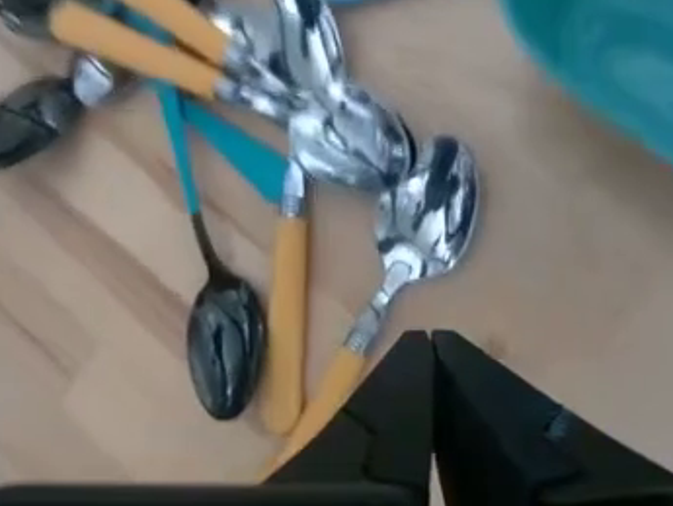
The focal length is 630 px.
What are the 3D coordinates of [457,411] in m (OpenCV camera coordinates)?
(0.016, 0.021, 0.084)

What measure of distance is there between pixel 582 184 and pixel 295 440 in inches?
6.55

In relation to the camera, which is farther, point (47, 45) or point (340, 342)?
point (47, 45)

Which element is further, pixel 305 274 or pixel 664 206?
pixel 305 274

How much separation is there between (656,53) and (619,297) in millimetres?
93

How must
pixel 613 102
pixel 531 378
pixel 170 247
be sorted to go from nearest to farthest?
pixel 613 102 < pixel 531 378 < pixel 170 247

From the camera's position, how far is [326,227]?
0.925 ft

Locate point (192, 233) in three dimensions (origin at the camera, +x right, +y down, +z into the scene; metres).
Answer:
(-0.068, -0.009, 0.305)

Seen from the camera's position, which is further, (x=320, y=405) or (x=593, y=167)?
(x=320, y=405)

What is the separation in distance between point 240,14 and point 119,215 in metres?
0.114

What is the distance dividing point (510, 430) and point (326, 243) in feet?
0.710

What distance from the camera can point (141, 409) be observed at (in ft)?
1.052

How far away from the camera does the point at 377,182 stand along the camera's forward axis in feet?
0.850

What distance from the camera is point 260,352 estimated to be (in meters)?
0.286

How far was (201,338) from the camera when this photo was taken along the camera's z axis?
286 mm

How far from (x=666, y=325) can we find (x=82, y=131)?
0.283 meters

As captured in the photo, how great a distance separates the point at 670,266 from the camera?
0.773 feet

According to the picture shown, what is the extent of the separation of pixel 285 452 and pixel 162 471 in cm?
7.1

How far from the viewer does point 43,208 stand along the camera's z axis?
1.098ft

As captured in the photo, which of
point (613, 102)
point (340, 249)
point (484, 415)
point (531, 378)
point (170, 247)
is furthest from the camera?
point (170, 247)

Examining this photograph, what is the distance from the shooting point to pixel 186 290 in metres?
0.308

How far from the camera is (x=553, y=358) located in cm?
25.2

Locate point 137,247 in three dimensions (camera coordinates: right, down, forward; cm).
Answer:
(-9.7, -0.3, 31.6)
